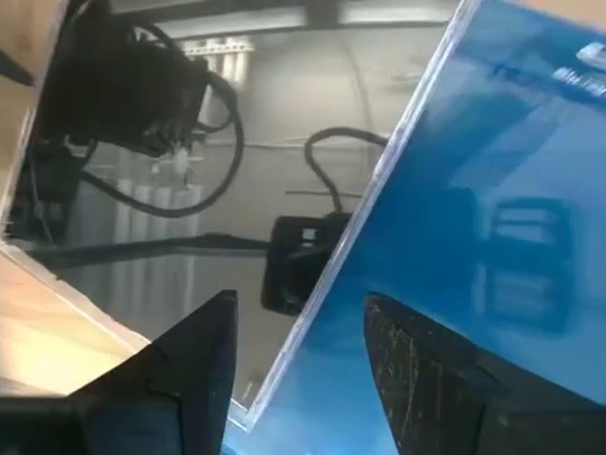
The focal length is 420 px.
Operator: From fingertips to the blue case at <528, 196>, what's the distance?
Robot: roughly 7.0 cm
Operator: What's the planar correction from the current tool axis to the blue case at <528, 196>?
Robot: right 6.3 cm / up 2.5 cm
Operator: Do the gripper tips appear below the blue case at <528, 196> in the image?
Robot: yes
